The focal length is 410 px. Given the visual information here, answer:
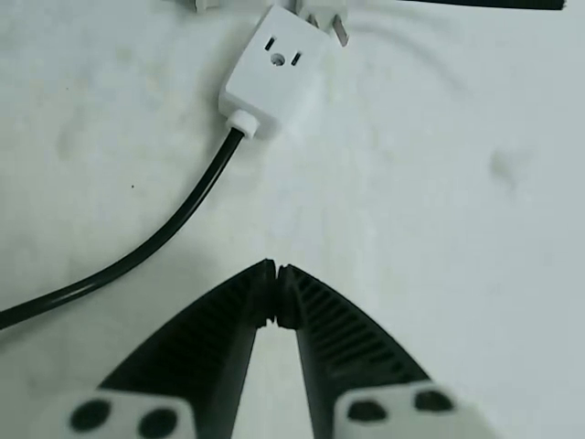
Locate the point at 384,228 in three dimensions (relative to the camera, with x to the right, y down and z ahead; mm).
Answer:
(41, 5, 176)

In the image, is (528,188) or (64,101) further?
(528,188)

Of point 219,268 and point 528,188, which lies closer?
point 219,268

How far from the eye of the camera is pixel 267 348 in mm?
153

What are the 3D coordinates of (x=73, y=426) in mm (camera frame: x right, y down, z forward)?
(-36, 35, 69)

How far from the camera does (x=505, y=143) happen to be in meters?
0.204

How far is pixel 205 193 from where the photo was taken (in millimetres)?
156

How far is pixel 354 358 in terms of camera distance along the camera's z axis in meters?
0.090

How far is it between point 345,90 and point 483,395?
0.465 ft

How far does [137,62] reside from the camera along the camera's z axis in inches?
6.57

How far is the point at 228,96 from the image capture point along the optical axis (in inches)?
6.06

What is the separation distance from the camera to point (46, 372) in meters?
0.134

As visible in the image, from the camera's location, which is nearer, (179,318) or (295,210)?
(179,318)

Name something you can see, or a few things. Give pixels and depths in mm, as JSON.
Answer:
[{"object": "loose plug", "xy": [334, 27], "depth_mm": 188}]

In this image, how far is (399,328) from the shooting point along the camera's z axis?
16.7 centimetres

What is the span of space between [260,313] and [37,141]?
0.341 feet

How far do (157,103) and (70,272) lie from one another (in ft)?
0.233

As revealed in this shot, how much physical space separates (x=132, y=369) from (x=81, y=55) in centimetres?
13.0
